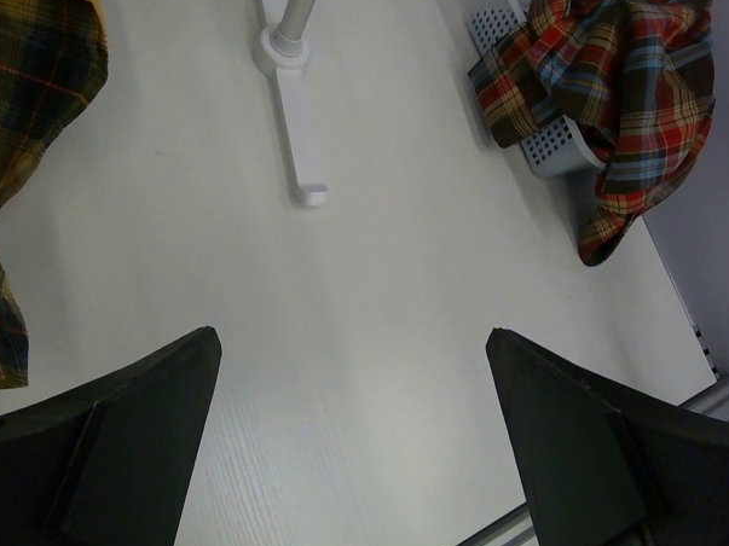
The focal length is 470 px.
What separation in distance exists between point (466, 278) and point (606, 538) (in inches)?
18.73

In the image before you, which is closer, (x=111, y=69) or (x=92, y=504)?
(x=92, y=504)

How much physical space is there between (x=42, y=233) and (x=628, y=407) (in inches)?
16.50

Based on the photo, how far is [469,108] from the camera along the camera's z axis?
2.132ft

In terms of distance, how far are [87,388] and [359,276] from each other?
39.8cm

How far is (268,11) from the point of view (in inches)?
20.39

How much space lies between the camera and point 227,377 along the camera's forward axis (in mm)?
397

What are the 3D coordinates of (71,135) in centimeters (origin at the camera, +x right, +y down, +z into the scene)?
(-25.3, -11.9, 40.3)

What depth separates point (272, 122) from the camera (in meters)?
0.499

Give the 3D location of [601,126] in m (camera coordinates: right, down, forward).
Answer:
(0.270, -0.167, 0.536)

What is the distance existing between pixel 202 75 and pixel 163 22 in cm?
6.8

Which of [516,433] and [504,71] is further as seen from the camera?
[504,71]

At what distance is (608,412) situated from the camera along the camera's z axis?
0.266 feet

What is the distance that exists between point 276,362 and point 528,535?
317mm

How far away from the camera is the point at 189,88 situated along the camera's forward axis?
1.535 ft

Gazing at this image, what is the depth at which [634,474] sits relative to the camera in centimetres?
7.3

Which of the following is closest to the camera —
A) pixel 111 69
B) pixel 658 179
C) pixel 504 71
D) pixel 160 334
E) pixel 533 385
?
pixel 533 385

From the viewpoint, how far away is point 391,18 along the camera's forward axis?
63.8 centimetres

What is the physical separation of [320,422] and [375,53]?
1.494ft

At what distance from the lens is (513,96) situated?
22.92 inches

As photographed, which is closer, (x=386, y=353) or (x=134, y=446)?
(x=134, y=446)

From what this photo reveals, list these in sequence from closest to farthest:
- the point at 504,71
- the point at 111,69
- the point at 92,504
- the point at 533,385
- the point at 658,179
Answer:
the point at 92,504, the point at 533,385, the point at 111,69, the point at 658,179, the point at 504,71

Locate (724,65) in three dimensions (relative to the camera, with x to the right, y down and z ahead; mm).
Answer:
(537, -309, 703)
